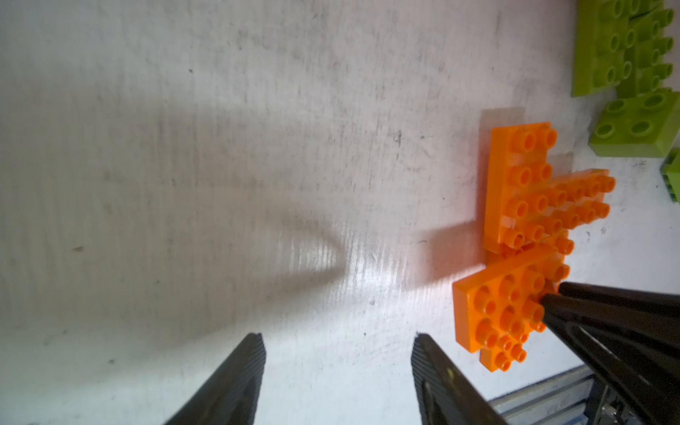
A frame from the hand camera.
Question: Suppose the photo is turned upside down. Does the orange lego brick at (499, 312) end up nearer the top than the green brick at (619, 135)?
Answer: yes

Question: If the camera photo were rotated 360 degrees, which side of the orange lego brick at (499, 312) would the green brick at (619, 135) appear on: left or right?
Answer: right

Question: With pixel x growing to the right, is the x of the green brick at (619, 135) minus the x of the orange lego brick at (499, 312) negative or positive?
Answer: positive

